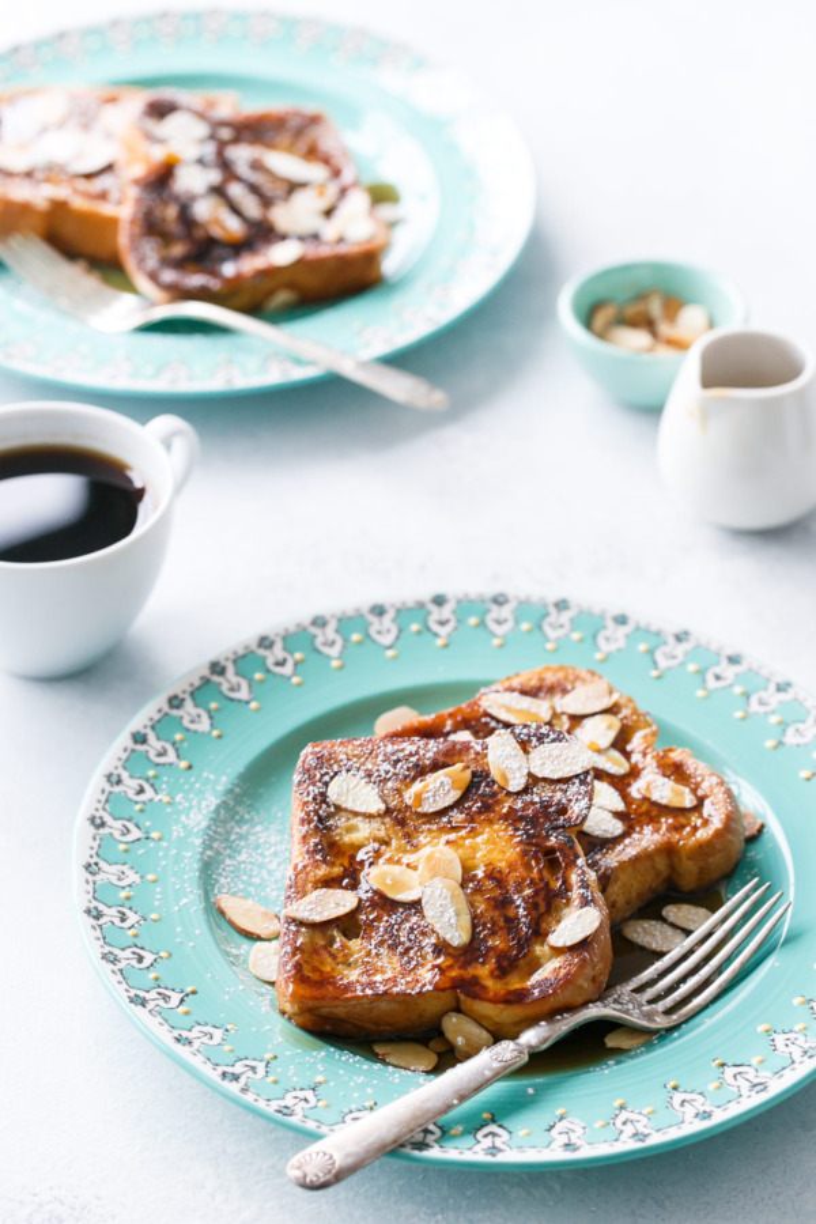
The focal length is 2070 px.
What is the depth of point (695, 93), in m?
1.17
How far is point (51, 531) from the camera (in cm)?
74.2
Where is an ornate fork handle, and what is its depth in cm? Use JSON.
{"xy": [419, 1107], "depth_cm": 57.8}
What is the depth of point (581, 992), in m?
0.62
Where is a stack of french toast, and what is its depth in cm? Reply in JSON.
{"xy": [488, 858], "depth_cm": 64.7}
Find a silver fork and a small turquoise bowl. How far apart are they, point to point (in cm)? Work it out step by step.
Silver fork: pixel (499, 1060), depth ≈ 59.6 cm
Small turquoise bowl: pixel (624, 287), depth ≈ 91.9 cm
Difference across the image ≈ 28.2 cm
Depth difference = 91.9 − 59.6 = 32.3 cm
Straight-line distance = √(difference across the image² + depth difference²) = √(28.2² + 32.3²) = 42.9 cm
